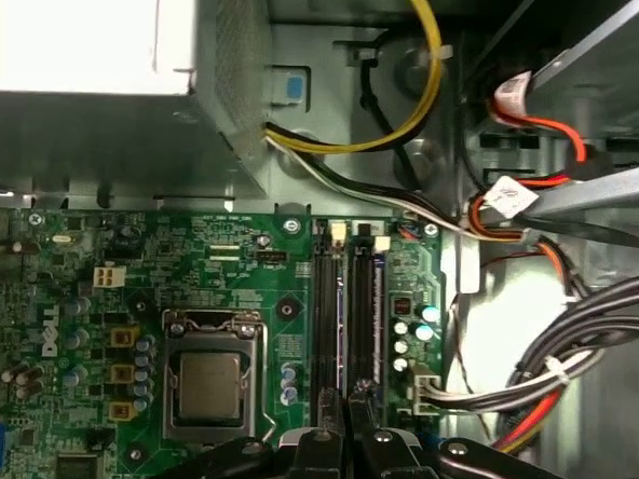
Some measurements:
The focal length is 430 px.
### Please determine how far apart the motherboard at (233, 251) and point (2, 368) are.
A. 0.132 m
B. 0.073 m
A

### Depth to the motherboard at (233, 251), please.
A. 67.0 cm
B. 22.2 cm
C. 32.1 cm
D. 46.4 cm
B

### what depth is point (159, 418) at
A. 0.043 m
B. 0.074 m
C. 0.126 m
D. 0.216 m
D

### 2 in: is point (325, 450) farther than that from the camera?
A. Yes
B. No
A

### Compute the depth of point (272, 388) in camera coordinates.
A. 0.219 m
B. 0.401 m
A

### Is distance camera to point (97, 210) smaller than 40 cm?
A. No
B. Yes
B

